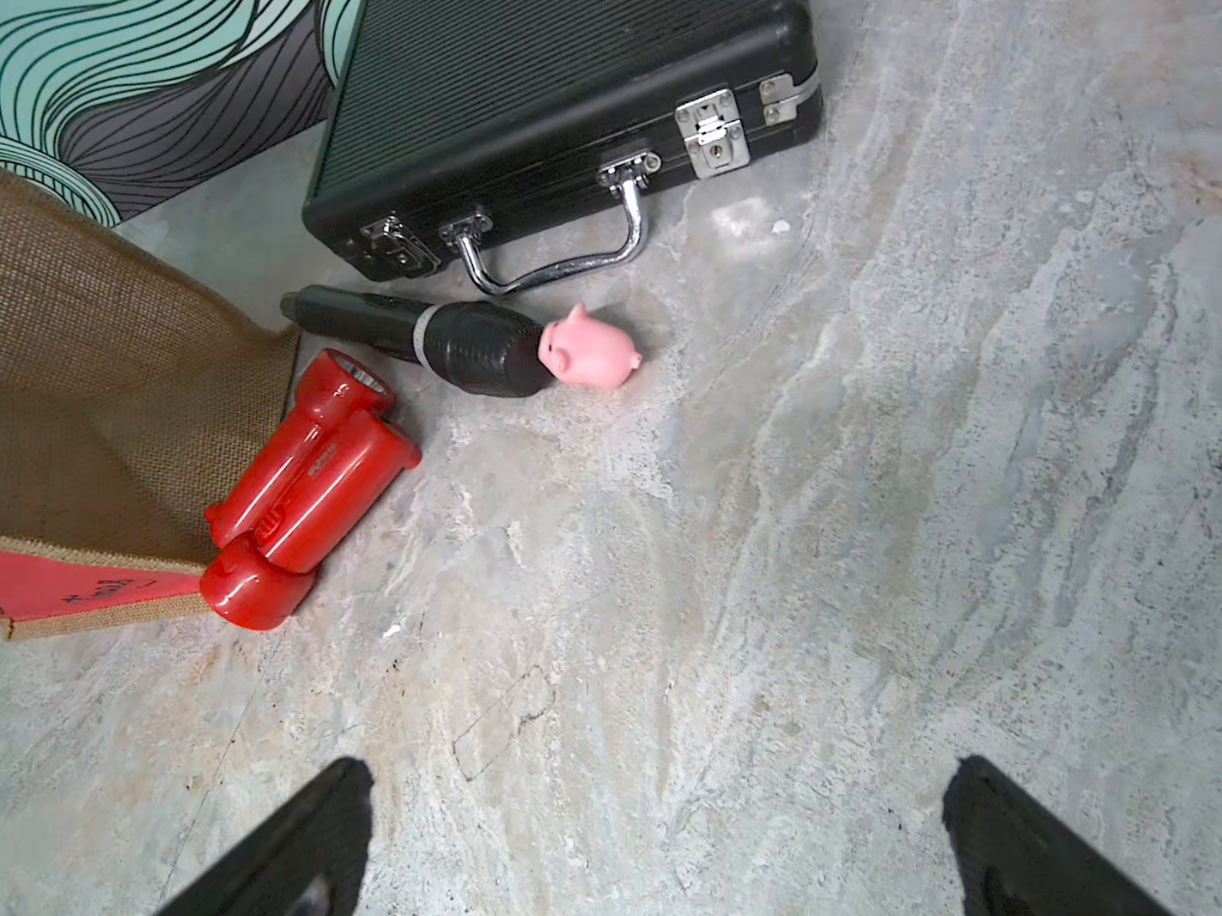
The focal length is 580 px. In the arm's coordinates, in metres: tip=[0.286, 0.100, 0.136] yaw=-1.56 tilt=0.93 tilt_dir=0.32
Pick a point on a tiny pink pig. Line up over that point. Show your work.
Tiny pink pig: at (587, 350)
Going straight down, the gripper lands at: (787, 759)
Error right in the image ≈ -0.073 m
Error up in the image ≈ 0.161 m
Image right, in the arm's axes = (cos(yaw), sin(yaw)) = (cos(-1.56), sin(-1.56)) = (0.011, -1.000)
Image up, in the arm's axes = (-sin(yaw), cos(yaw)) = (1.000, 0.011)
Move = error right × image right + error up × image up = -0.073 × (0.011, -1.000) + 0.161 × (1.000, 0.011) = (0.160, 0.075) m
New position = tip + move = (0.286, 0.100) + (0.160, 0.075) = (0.446, 0.175) m
Length of the move = √(0.160² + 0.075²) = 0.177 m
Lined up already (within 0.02 m)? 0.177 ≥ 0.02, so no
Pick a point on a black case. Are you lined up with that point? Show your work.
Black case: at (524, 68)
Going straight down, the gripper lands at: (787, 759)
Error right in the image ≈ -0.101 m
Error up in the image ≈ 0.308 m
Image right, in the arm's axes = (cos(yaw), sin(yaw)) = (cos(-1.56), sin(-1.56)) = (0.011, -1.000)
Image up, in the arm's axes = (-sin(yaw), cos(yaw)) = (1.000, 0.011)
Move = error right × image right + error up × image up = -0.101 × (0.011, -1.000) + 0.308 × (1.000, 0.011) = (0.307, 0.104) m
New position = tip + move = (0.286, 0.100) + (0.307, 0.104) = (0.593, 0.204) m
Length of the move = √(0.307² + 0.104²) = 0.324 m
Lined up (within 0.02 m)? 0.324 ≥ 0.02, so no
